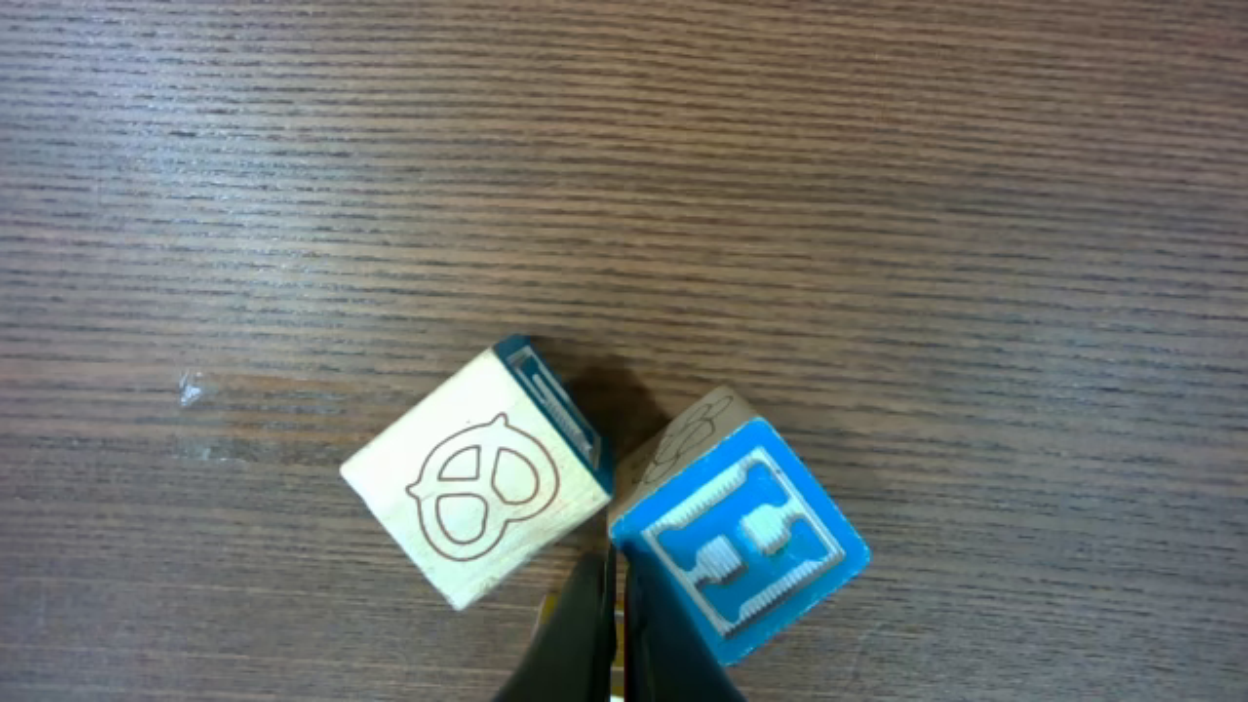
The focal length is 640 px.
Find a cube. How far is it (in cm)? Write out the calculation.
Pixel: (478, 478)
Opposite edges: (427, 397), (540, 546)
Size in pixels = sqrt((540 - 427)^2 + (546 - 397)^2) = 187 px
Actual size: about 2.8 cm
Distance = focal length * actual size / size in pixels = 640 * 2.8 / 187 = 9.6 cm
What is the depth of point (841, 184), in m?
0.119
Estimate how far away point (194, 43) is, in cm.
11.6
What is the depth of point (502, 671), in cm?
13.0
